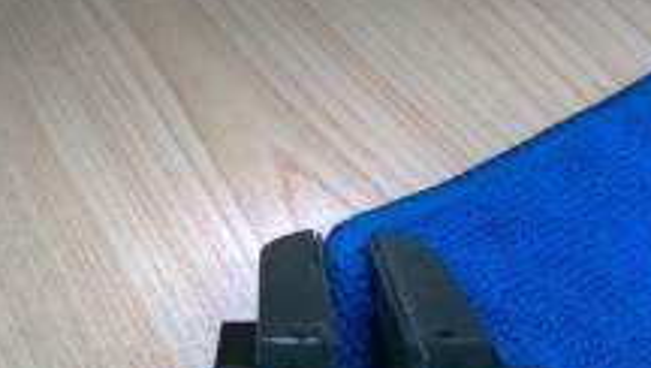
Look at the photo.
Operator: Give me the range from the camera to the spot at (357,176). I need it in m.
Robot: 0.14
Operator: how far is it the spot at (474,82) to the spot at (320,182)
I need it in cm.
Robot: 5
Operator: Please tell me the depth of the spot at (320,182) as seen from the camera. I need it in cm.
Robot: 14
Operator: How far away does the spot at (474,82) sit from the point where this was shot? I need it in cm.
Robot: 15
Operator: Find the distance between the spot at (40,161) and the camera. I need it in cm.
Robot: 14
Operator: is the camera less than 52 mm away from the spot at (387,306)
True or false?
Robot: False
